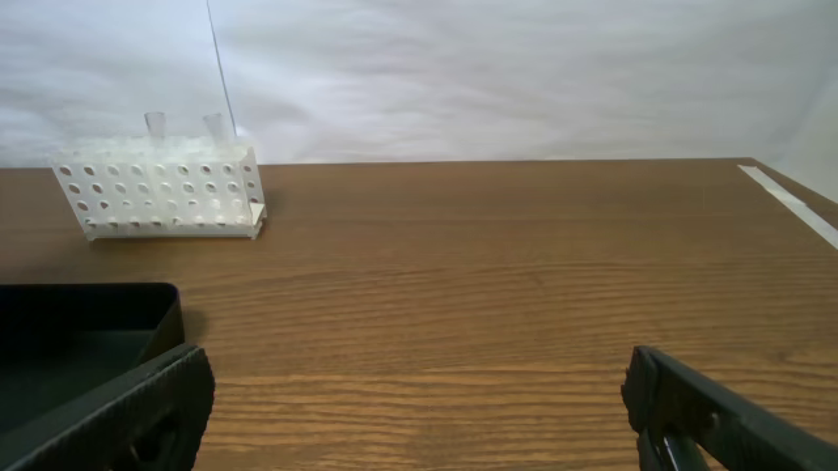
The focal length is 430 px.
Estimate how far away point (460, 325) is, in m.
0.347
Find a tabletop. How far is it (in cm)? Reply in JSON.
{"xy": [525, 262], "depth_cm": 42.2}
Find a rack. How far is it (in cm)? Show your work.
Position in the image: (165, 194)
Endpoints: (57, 177), (258, 174)
Apparent size = sqrt((258 - 57)^2 + (177 - 174)^2) = 201 px
True size ≈ 18.8 cm
Depth = focal length * true size / apparent size = 430 * 18.8 / 201 = 40.2 cm
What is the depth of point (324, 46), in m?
0.537
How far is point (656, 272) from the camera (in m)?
0.410
